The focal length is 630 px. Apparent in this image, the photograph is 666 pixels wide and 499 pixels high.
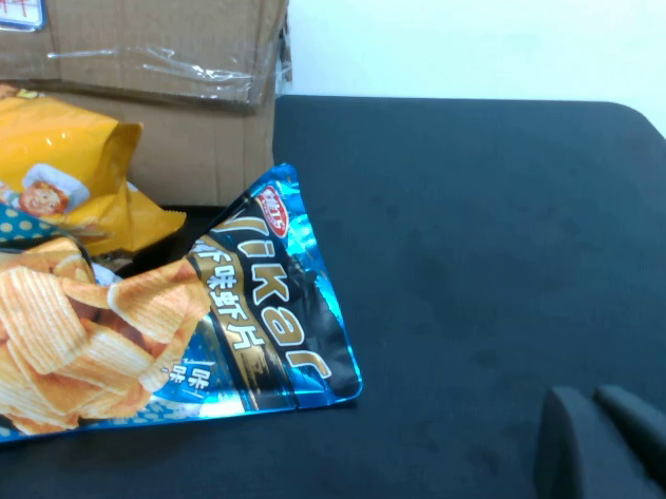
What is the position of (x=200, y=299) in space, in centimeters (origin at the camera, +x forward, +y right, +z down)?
(31.7, -6.7, 2.5)

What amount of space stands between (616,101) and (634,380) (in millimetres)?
372

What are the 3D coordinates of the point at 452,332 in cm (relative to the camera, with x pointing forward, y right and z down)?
(38.8, 7.3, 5.1)

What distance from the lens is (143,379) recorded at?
30.5cm

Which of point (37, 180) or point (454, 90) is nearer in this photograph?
point (37, 180)

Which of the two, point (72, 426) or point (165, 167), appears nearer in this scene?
point (72, 426)

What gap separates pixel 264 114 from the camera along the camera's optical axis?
0.40 meters

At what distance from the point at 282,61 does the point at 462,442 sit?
23.6cm

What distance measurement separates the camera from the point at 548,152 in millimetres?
561

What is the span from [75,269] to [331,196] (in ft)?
0.70

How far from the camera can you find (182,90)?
371 millimetres

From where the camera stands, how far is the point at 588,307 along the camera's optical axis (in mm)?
422

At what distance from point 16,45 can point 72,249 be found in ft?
0.40

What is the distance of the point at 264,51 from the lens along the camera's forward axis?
353 millimetres

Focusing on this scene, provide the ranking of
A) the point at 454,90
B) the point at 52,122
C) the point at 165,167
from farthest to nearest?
the point at 454,90
the point at 165,167
the point at 52,122

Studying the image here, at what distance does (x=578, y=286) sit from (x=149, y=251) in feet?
0.94

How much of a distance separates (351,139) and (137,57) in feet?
0.71

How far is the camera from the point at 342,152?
518mm

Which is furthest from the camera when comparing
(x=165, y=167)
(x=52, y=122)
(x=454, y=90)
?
(x=454, y=90)

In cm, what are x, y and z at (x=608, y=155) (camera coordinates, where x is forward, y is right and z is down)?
(57.1, 24.4, -8.3)

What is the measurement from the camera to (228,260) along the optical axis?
33.0cm

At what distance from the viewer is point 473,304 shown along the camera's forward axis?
40.8 cm
